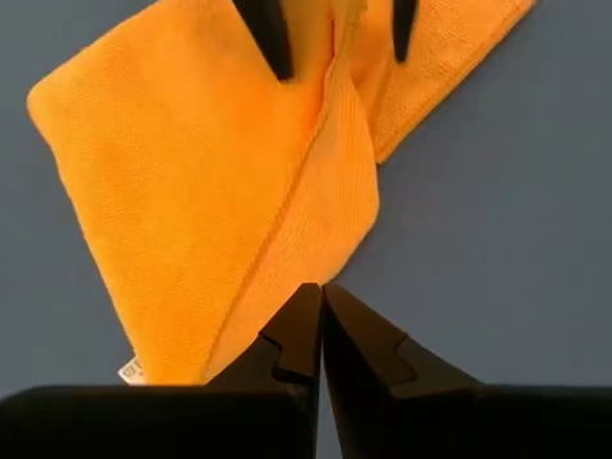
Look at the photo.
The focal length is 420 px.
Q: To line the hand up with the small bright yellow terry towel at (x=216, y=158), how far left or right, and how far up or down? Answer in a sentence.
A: To line the gripper up with the small bright yellow terry towel at (x=216, y=158), it should move 45 mm left and 14 mm up.
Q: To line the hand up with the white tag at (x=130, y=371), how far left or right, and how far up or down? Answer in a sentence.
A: To line the gripper up with the white tag at (x=130, y=371), it should move 87 mm left and 86 mm down.
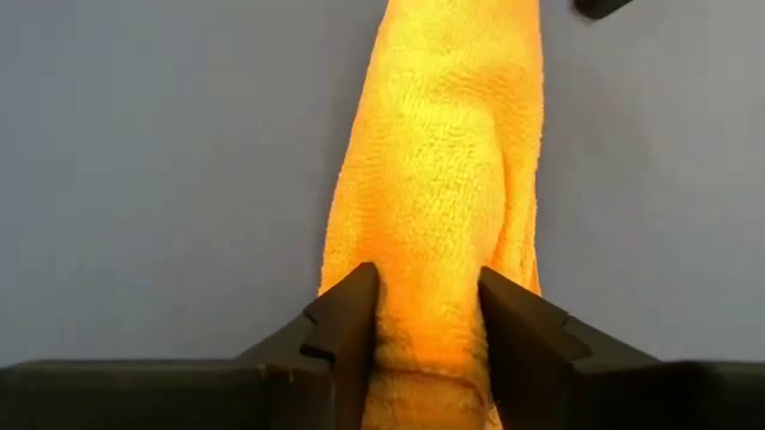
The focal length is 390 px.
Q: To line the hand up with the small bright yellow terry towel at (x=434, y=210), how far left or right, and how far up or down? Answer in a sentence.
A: To line the gripper up with the small bright yellow terry towel at (x=434, y=210), it should move 1 mm right and 24 mm up.
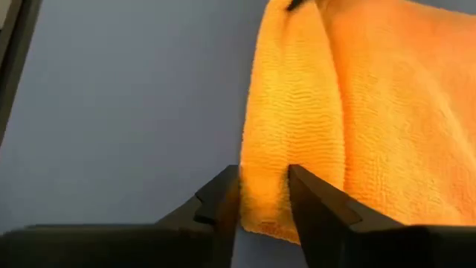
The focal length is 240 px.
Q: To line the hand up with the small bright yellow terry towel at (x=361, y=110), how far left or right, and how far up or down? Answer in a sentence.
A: To line the gripper up with the small bright yellow terry towel at (x=361, y=110), it should move 47 mm right and 26 mm up.
